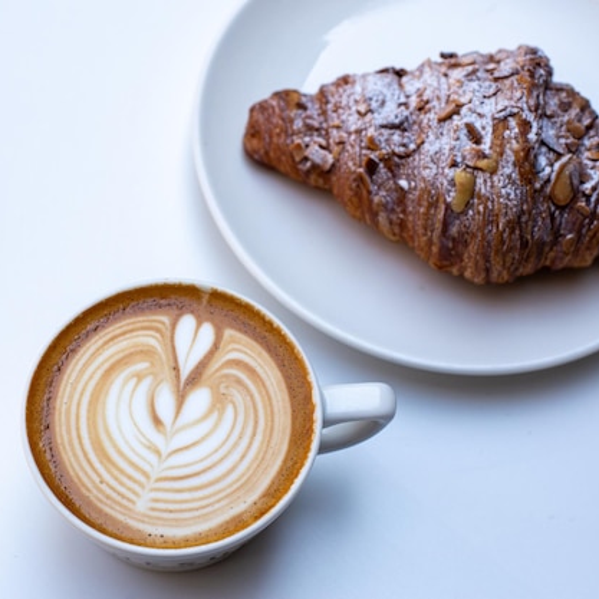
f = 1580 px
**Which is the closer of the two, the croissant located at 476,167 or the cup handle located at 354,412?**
cup handle

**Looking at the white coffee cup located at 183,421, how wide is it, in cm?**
9.2

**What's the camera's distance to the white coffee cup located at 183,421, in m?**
0.501

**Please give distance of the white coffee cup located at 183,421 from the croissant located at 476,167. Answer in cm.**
15.5

